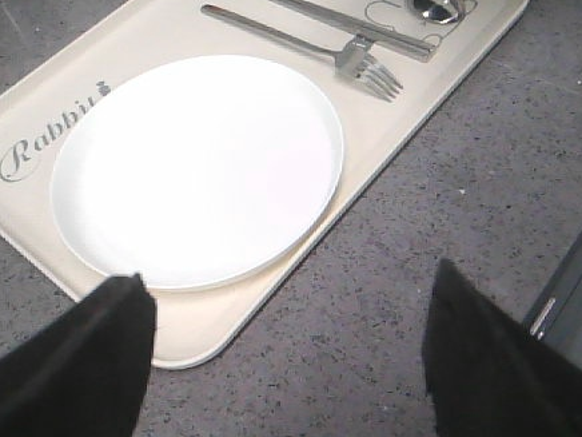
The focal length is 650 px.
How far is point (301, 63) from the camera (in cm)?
47.3
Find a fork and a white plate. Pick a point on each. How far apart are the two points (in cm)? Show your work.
Fork: pixel (358, 66), depth ~ 44.5 cm
White plate: pixel (203, 166), depth ~ 42.0 cm
Difference across the image ~ 12.3 cm
Depth difference = 44.5 - 42.0 = 2.5 cm
Distance = sqrt(difference across the image**2 + depth difference**2) = sqrt(12.3**2 + 2.5**2) = 12.6 cm
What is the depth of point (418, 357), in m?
0.329
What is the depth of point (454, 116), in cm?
42.4
